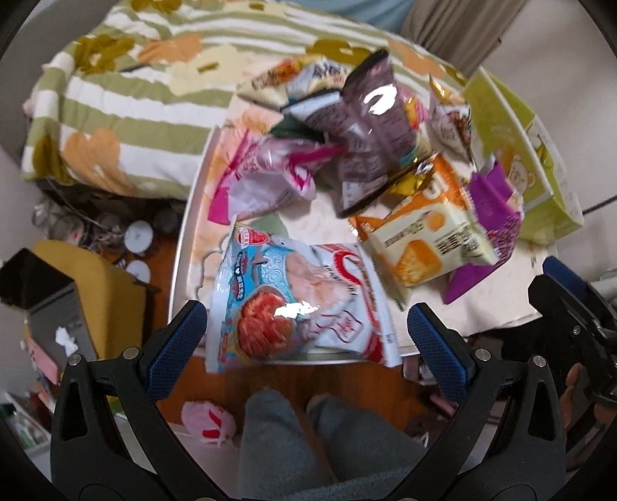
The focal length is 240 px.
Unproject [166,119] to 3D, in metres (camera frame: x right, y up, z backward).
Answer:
(-0.336, 0.276, -0.443)

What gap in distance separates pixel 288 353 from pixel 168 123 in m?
0.56

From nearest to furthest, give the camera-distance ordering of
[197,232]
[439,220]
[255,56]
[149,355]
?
[149,355] → [439,220] → [197,232] → [255,56]

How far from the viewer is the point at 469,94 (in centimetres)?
32.4

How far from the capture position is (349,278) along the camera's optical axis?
15.6cm

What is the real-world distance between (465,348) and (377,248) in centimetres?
14.1

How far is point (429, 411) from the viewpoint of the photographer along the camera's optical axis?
0.81m

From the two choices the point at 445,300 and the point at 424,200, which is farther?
the point at 445,300

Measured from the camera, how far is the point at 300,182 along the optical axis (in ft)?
0.62

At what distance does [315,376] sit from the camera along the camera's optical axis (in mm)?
793

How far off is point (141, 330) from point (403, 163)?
0.81m

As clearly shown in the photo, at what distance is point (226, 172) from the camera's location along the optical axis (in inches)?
8.10

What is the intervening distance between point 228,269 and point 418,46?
155.1cm

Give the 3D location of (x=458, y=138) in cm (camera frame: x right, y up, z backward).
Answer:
(21.9, 14.2, -27.4)

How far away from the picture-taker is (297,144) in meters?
0.19

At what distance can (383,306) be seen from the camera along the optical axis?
0.17 m

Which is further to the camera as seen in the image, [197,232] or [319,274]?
[197,232]

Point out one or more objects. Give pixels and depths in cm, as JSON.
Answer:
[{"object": "near-edge packet", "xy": [301, 305], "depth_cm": 13.0}]
